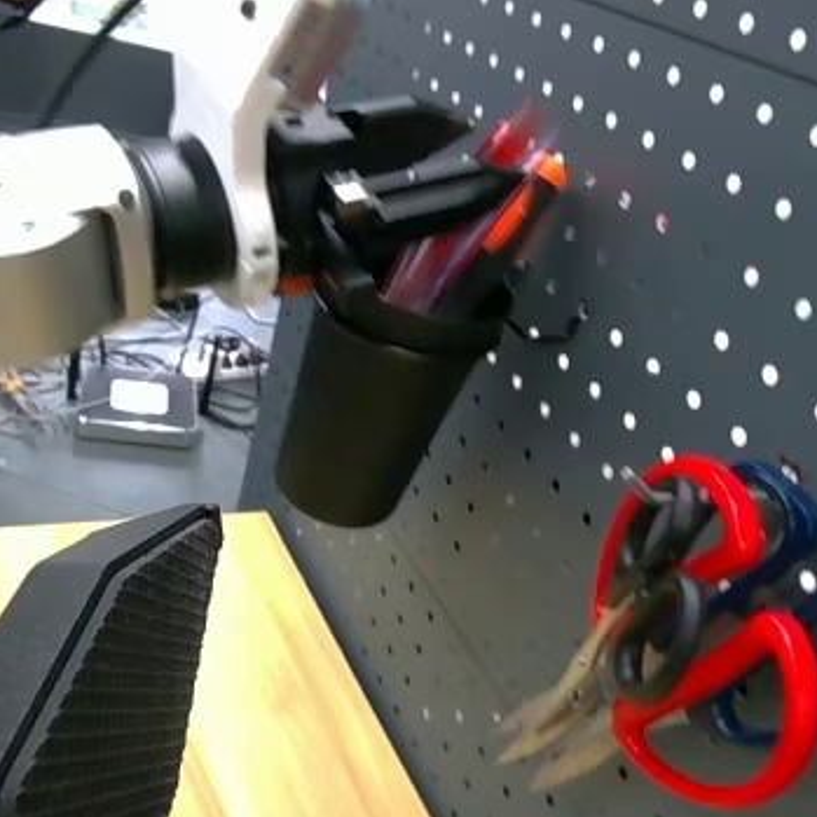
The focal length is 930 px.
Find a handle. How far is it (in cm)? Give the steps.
Position in the image: (771, 635)
Edge pixels: (698, 664), (778, 793)
Size in the image = √((778 - 698)² + (793 - 664)²) = 152 px
Real size ≈ 3.8 cm
Depth = focal length · real size / size in the image = 930 · 3.8 / 152 = 23.2 cm
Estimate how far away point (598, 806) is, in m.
0.358
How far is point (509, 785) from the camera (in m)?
0.416
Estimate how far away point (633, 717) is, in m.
0.266
